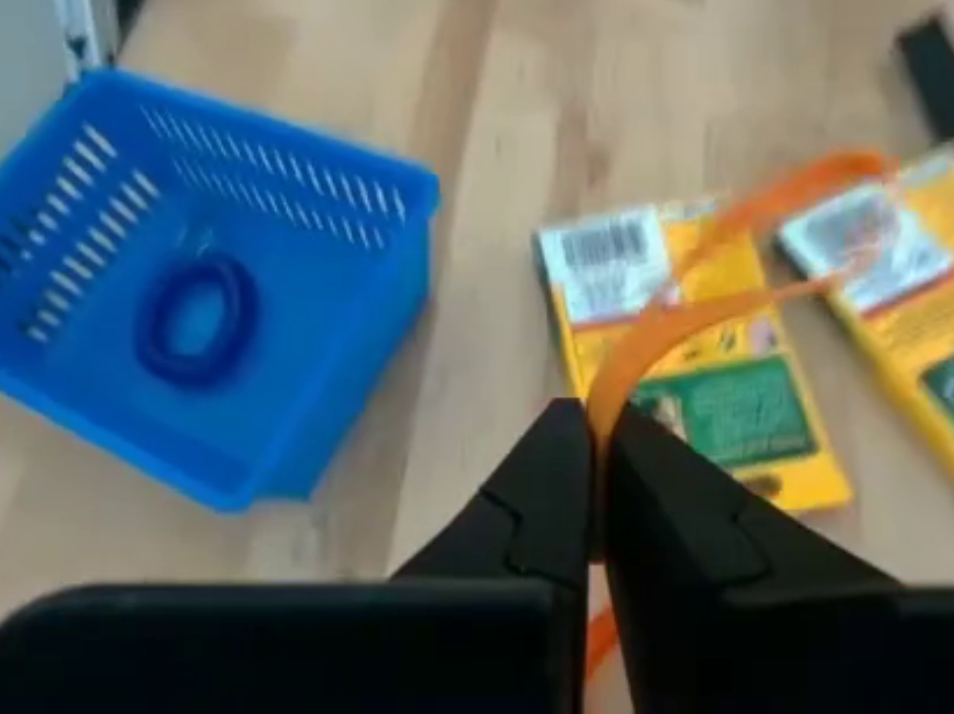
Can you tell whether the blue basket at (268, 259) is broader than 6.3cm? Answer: Yes.
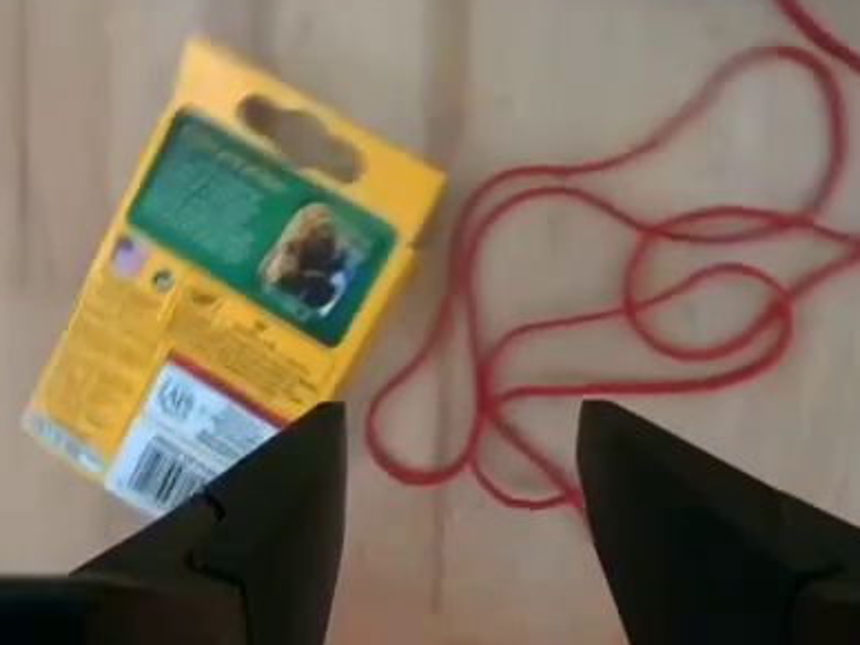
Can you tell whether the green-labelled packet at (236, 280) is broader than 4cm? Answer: Yes.
